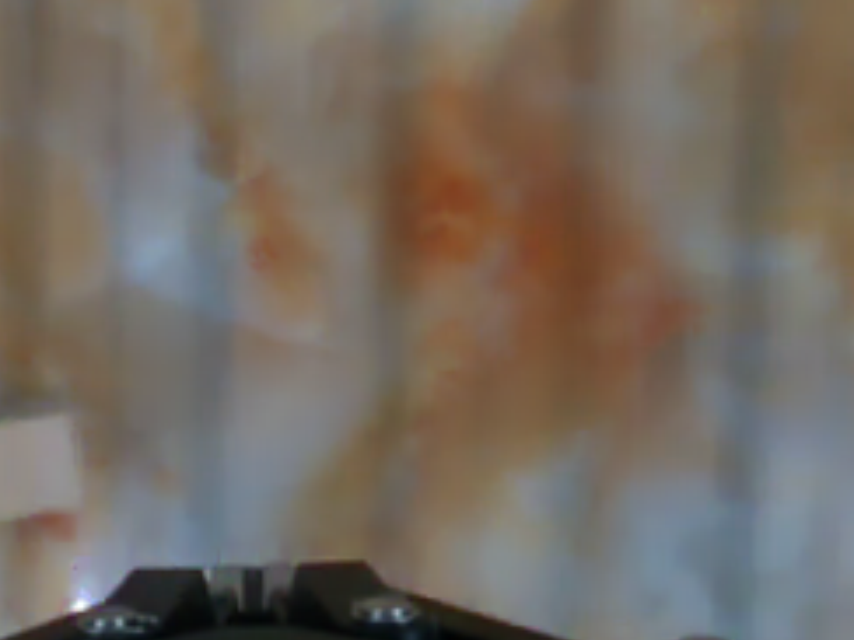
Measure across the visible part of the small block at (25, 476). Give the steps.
Physical size ≈ 2.3 cm
Edge pixels: (17, 420), (32, 516)
Size in pixels = √((32 - 17)² + (516 - 420)²) = 97 px
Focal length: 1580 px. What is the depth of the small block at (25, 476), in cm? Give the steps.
Distance from the camera = focal length · physical size / size in pixels = 1580 · 2.3 / 97 = 37.5 cm
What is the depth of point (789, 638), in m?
0.384
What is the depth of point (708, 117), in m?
0.365
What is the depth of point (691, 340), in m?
0.372
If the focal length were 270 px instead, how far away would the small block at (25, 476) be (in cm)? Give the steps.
Distance from the camera = focal length · physical size / size in pixels = 270 · 2.3 / 97 = 6.4 cm
